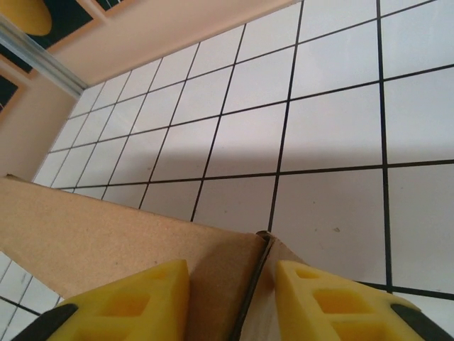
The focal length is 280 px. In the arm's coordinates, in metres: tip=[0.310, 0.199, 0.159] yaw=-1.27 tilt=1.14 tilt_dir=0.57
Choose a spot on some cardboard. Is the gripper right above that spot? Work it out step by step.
Cardboard: pixel (106, 226)
Going straight down, the gripper lands at: (233, 277)
Offset right in the image ≈ -0.075 m
Offset up in the image ≈ 0.036 m
Image right, in the arm's axes = (cos(yaw), sin(yaw)) = (cos(-1.27), sin(-1.27)) = (0.296, -0.955)
Image up, in the arm's axes = (-sin(yaw), cos(yaw)) = (0.955, 0.296)
Move = offset right · image right + offset up · image up = -0.075 · (0.296, -0.955) + 0.036 · (0.955, 0.296) = (0.012, 0.082) m
New position = tip + move = (0.310, 0.199) + (0.012, 0.082) = (0.322, 0.281) m
Length of the move = √(0.012² + 0.082²) = 0.083 m
Lined up (within 0.02 m)? 0.083 ≥ 0.02, so no
